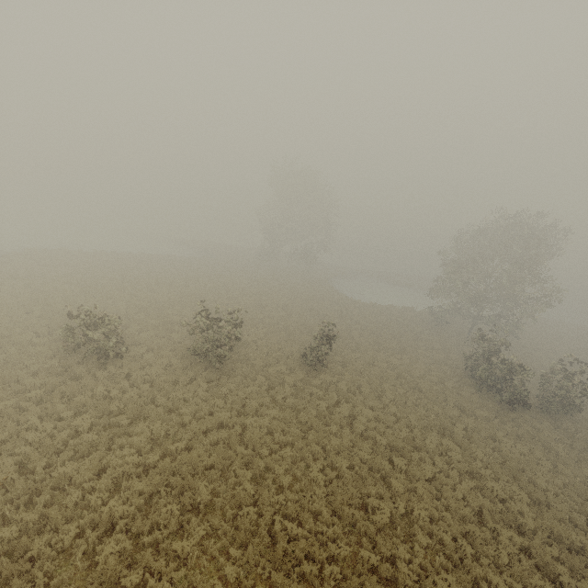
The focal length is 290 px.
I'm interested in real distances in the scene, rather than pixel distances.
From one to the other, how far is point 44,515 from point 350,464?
34.4 ft

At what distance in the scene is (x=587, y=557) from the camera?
421 inches

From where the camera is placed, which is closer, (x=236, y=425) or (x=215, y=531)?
(x=215, y=531)

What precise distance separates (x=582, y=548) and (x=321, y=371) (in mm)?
13402

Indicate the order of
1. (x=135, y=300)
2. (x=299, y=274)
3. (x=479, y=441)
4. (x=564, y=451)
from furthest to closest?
(x=299, y=274) → (x=135, y=300) → (x=564, y=451) → (x=479, y=441)

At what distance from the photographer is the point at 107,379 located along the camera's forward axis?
14547mm

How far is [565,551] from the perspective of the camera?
10547 millimetres

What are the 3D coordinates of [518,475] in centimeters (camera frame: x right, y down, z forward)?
(1037, 838, 1358)

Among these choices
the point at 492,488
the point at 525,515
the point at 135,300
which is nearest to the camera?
the point at 525,515

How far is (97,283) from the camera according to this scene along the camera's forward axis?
2617cm

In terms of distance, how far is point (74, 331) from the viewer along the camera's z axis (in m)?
14.3

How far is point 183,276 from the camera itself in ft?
113

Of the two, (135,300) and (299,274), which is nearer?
(135,300)

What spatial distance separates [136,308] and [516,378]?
1093 inches

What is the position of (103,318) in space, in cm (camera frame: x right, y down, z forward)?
(-974, 124, 1502)

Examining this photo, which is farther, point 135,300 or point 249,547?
point 135,300

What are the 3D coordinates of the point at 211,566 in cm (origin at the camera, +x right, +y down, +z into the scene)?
(-229, 759, 819)
